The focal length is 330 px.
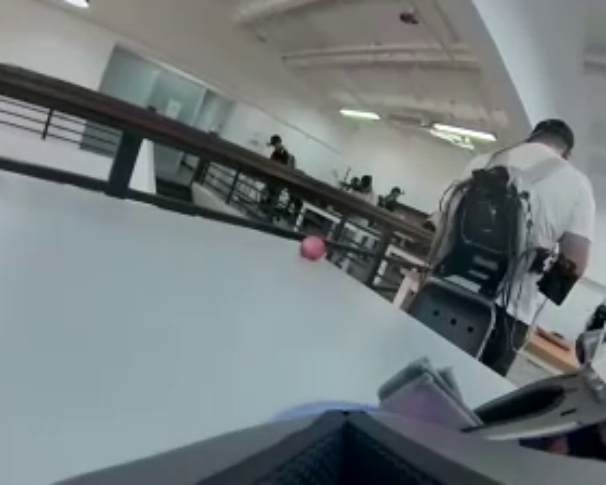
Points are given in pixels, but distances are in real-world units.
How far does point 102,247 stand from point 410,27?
16.142 ft

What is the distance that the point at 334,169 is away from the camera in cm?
619.4

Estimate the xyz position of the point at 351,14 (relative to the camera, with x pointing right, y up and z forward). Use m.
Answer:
(0.656, 3.416, 4.279)

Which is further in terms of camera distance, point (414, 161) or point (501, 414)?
point (414, 161)

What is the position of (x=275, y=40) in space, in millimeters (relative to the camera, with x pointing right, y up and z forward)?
(-616, 4116, 6093)

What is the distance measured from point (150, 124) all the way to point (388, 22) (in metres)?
4.58

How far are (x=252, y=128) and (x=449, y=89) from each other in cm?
387.3

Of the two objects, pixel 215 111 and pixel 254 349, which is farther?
pixel 215 111

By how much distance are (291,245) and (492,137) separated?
5.01 metres

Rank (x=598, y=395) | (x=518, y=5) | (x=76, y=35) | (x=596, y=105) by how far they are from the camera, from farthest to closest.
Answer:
(x=76, y=35), (x=596, y=105), (x=518, y=5), (x=598, y=395)

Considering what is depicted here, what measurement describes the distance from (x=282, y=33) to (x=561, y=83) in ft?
16.58

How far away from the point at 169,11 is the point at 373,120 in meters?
4.37

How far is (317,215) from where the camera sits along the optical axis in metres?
4.79

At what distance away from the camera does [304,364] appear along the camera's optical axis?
16.52 inches

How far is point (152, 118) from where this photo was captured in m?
0.85

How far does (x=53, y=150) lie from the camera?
4.80m

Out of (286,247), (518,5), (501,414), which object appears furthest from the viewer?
(518,5)

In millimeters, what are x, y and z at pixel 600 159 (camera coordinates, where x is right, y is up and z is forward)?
(4519, 1334, 3771)

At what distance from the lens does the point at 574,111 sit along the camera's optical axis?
9.607 feet

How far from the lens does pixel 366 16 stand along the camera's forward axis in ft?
13.69

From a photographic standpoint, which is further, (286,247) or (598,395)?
(286,247)

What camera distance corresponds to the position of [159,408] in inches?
10.22

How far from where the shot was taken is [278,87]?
681.2 centimetres
